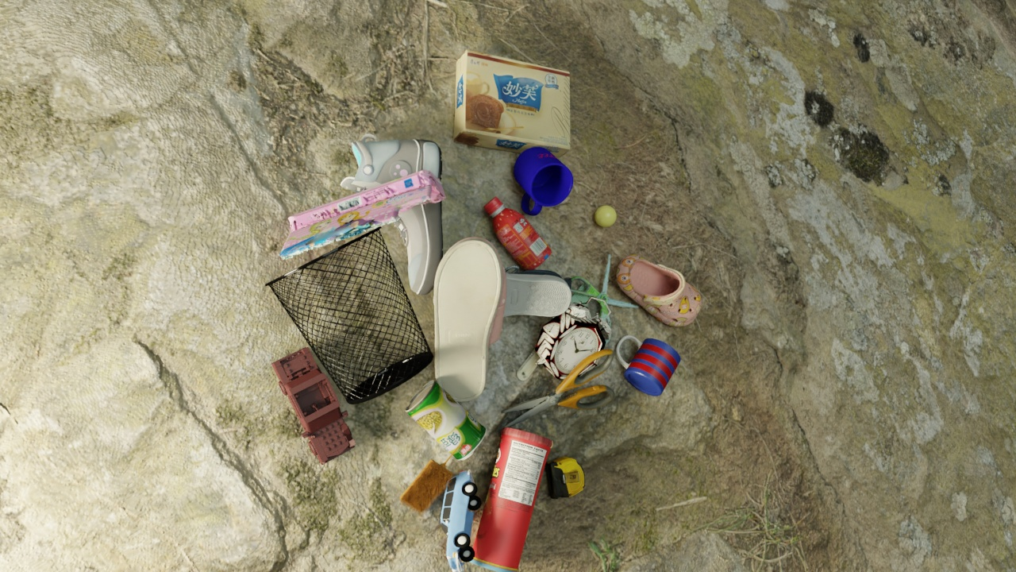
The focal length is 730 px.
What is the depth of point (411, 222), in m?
1.121
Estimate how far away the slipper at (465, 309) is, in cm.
115.9
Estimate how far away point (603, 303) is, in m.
1.315
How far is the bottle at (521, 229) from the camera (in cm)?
125.6
